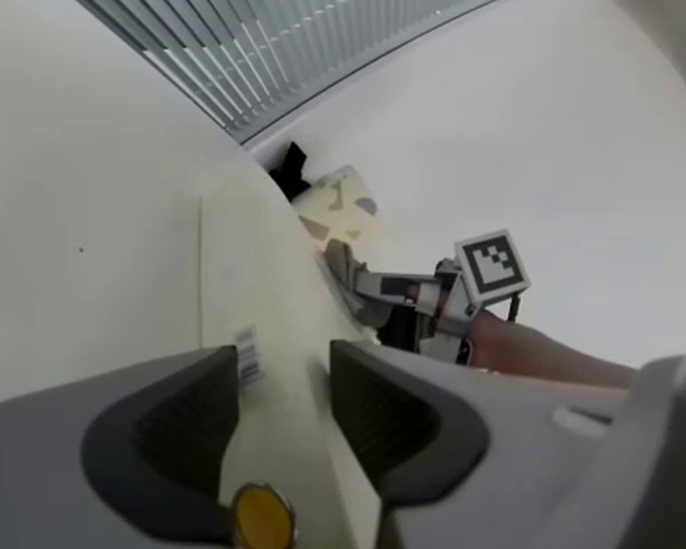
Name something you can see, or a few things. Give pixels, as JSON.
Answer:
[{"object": "board", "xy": [250, 271]}]

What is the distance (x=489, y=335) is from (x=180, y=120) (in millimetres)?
402

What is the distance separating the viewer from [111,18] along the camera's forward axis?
14.1 centimetres

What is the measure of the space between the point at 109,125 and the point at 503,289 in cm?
35.1

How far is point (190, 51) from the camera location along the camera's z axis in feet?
0.838

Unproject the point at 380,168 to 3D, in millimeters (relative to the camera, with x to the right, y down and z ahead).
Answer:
(114, -291, 712)

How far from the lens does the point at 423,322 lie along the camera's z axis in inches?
11.96

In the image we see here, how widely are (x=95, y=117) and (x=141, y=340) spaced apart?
0.467ft

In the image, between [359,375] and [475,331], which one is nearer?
[359,375]

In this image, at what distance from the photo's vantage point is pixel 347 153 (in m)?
0.716

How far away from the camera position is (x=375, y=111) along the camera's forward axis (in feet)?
2.028

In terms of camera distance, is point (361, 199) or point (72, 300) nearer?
point (72, 300)

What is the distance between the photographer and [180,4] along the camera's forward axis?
0.182m

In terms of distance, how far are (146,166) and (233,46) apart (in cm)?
32.0

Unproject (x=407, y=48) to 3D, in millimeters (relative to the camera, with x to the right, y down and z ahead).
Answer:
(169, -472, 458)

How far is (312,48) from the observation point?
37.5cm

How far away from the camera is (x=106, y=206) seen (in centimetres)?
9.1

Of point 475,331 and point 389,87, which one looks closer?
point 475,331
